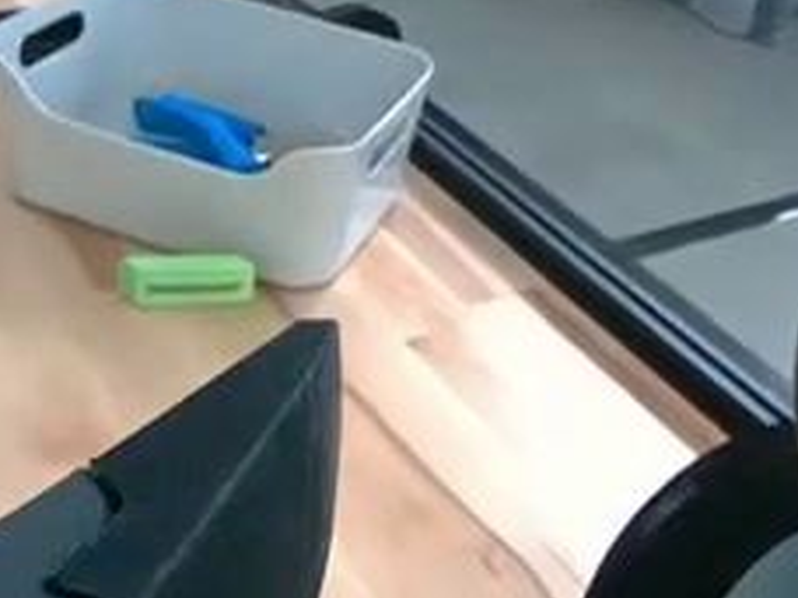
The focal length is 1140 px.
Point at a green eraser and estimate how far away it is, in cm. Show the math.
Position in the image: (166, 281)
Endpoints: (120, 279), (253, 279)
Size in the image = 253 - 120 = 133 px
Actual size ≈ 5.8 cm
Distance from the camera = focal length × actual size / size in the image = 1140 × 5.8 / 133 = 49.7 cm
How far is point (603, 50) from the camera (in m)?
3.16
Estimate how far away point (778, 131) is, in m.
2.89
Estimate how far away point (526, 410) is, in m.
0.49
